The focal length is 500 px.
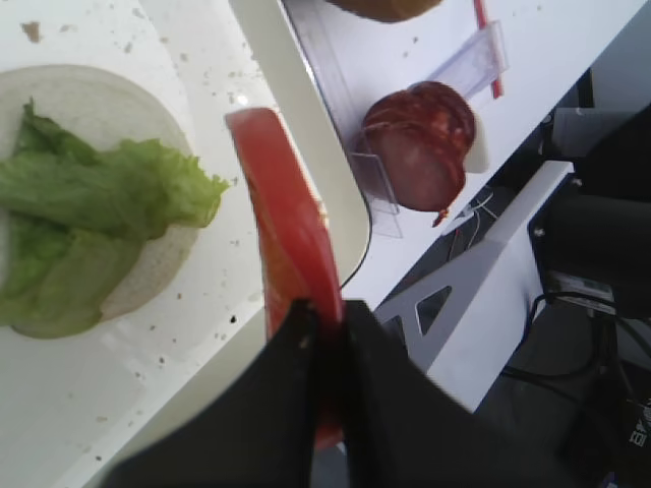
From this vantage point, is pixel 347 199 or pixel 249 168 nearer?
pixel 249 168

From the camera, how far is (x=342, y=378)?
10.7cm

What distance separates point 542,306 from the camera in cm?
44.3

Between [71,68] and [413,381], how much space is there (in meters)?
0.16

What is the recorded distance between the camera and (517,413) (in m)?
2.19

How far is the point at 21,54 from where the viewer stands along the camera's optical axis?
17.2 centimetres

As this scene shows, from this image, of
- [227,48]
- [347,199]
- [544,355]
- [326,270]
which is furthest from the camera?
[544,355]

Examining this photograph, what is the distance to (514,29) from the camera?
38.2 cm

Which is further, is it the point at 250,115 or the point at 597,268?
the point at 597,268

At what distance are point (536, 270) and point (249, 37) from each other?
0.32 m

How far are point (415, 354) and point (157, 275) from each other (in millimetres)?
327

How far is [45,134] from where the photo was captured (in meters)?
0.16

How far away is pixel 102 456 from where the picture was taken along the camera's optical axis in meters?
0.22

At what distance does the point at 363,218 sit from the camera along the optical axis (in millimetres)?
270

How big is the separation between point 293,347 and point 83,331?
124 mm

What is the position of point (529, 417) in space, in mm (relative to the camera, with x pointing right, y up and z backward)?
(926, -898, -2294)

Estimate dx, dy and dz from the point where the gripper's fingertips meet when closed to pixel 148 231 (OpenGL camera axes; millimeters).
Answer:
(-68, 24, -66)

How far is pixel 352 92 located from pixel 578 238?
0.756 feet

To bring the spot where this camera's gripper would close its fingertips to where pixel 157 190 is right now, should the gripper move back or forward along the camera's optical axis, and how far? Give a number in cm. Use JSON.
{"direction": "forward", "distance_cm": 6.4}

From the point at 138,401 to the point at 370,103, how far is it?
0.20 metres

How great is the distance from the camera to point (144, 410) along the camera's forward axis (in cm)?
22.6

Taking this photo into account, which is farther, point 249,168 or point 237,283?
point 237,283

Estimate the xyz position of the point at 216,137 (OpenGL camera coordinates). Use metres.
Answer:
(-0.050, 0.038, -0.227)

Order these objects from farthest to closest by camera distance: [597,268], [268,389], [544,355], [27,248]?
[544,355] → [597,268] → [27,248] → [268,389]

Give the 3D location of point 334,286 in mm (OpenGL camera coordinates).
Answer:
(2, -14, -107)

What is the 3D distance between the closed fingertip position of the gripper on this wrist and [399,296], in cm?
36.7

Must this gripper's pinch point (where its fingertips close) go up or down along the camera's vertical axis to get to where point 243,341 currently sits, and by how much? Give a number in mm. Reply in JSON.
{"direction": "down", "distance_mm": 32}
